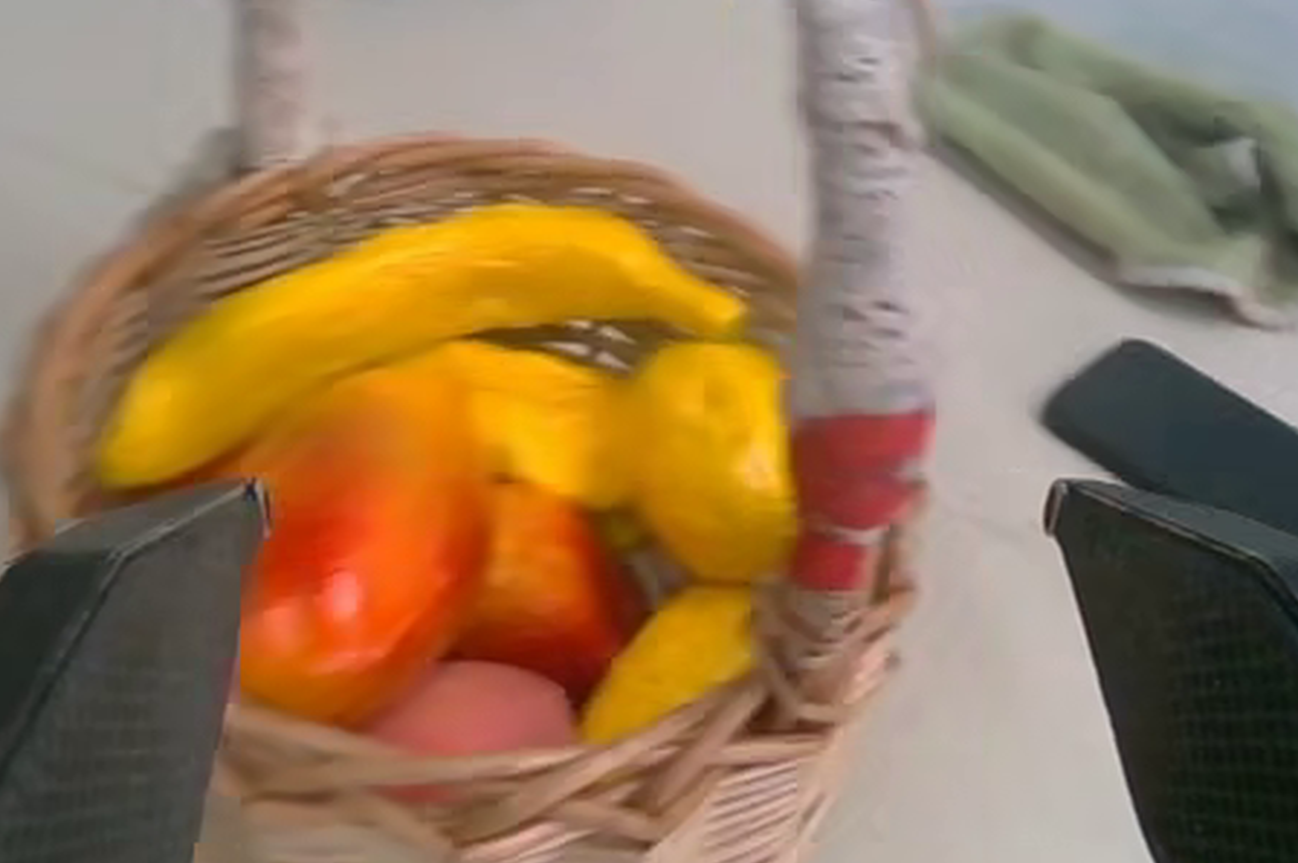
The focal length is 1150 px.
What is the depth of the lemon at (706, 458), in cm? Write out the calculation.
Actual span ≈ 5.9 cm
Edges: (695, 342), (719, 581)
Apparent span = √((719 − 695)² + (581 − 342)²) = 240 px
Depth = focal length × actual span ÷ apparent span = 1150 × 5.9 ÷ 240 = 28.3 cm
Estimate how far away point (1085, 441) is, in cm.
40.5
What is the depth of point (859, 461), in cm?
15.5
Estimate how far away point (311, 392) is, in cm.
26.0
